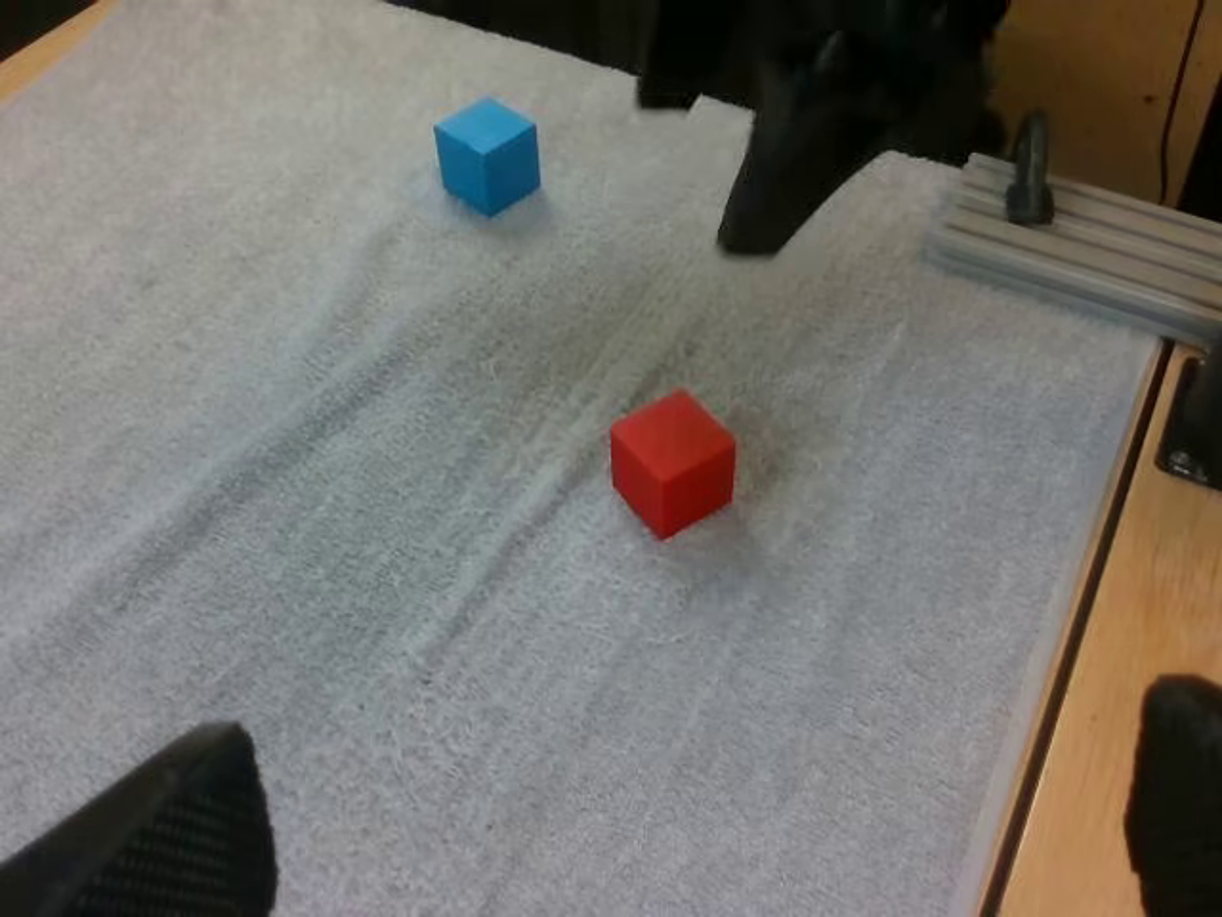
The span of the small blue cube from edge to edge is 62 millimetres.
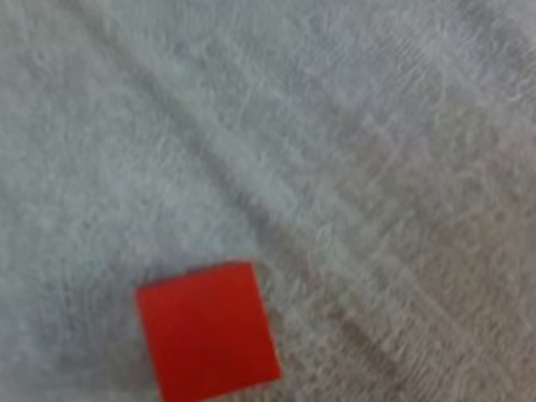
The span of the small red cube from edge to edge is 40 millimetres.
